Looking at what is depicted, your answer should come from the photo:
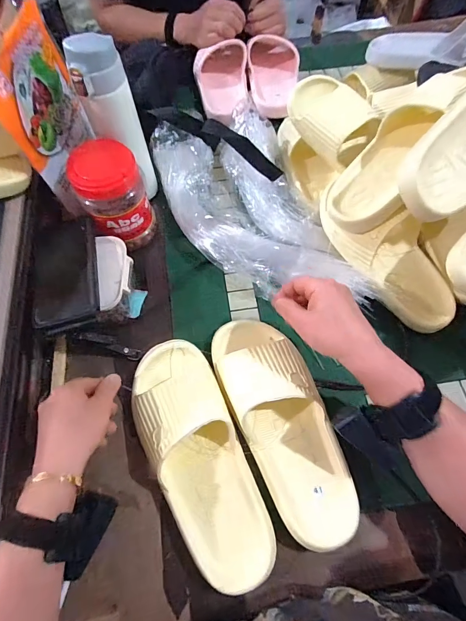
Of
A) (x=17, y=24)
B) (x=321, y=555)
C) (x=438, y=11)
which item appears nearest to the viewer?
(x=321, y=555)

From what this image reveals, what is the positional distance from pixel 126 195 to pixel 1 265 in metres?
0.175

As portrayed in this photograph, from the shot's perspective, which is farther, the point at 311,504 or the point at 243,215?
the point at 243,215

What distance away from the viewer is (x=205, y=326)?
0.484 m

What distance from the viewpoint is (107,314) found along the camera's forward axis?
470 mm

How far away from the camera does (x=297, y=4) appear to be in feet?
6.178

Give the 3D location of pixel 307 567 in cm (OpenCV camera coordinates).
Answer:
(7.8, 26.7, 36.4)

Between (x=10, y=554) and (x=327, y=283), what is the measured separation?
13.95 inches

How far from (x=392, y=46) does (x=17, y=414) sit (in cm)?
79.7

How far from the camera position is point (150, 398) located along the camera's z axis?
0.404 m

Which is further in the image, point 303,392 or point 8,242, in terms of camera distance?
point 8,242

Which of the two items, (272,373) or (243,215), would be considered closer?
(272,373)

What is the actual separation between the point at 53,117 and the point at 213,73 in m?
0.372

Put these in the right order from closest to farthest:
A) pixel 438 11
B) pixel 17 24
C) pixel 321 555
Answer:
pixel 321 555 < pixel 17 24 < pixel 438 11

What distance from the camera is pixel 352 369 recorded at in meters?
0.337

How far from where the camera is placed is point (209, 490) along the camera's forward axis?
0.380 meters

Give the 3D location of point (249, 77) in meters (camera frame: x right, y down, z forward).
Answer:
(0.031, -0.449, 0.675)

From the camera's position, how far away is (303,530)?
36.3cm

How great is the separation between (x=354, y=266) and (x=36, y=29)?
503 millimetres

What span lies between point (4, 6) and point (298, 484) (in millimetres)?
661

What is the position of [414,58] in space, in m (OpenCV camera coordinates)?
(0.301, -0.417, 0.581)

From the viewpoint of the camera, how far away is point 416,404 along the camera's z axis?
0.314 meters

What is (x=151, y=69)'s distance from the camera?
25.22 inches
